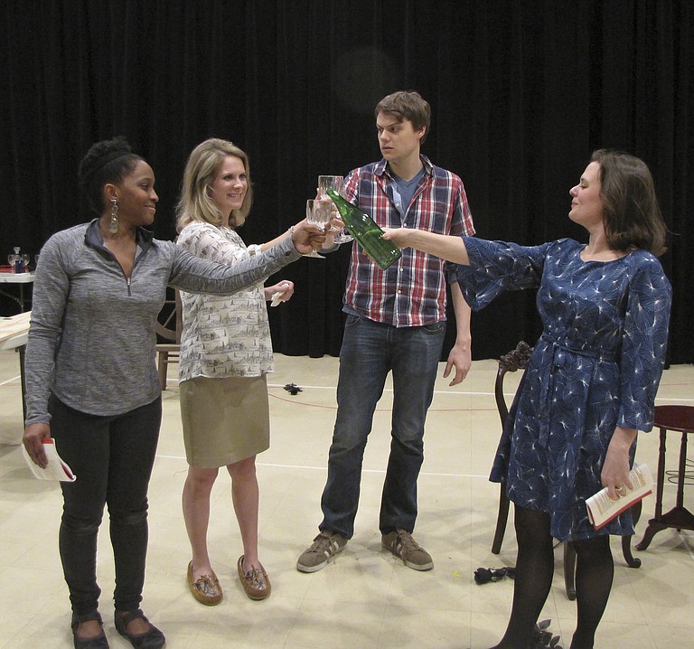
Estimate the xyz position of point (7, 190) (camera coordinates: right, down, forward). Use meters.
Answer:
(-3.15, -1.25, 7.20)

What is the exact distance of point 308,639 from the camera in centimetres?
249

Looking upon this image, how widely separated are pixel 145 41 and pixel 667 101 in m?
4.35

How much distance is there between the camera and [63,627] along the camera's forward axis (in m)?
2.56

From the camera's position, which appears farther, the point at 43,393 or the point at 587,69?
the point at 587,69

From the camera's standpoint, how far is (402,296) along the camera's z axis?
283 cm

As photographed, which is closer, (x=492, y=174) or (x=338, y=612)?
(x=338, y=612)

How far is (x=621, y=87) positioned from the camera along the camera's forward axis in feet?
19.9

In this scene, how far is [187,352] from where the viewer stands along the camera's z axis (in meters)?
2.55

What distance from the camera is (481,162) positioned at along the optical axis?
6312 millimetres

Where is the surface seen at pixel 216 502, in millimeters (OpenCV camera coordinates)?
(-599, 814, 3557)

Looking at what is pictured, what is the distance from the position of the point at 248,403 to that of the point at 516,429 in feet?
3.01

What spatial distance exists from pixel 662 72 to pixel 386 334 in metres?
4.40

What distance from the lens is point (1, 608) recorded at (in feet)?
8.75

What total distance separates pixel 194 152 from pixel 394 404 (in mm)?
1182

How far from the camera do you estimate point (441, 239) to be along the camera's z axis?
2293mm

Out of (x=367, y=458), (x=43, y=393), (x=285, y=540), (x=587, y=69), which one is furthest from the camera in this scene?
(x=587, y=69)

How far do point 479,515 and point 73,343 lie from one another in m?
2.02

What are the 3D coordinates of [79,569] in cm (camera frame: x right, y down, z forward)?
(-80, 74, 233)

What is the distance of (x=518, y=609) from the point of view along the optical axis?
2.20 meters

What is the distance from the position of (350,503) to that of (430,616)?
56 cm

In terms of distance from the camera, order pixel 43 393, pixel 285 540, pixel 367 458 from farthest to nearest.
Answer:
1. pixel 367 458
2. pixel 285 540
3. pixel 43 393
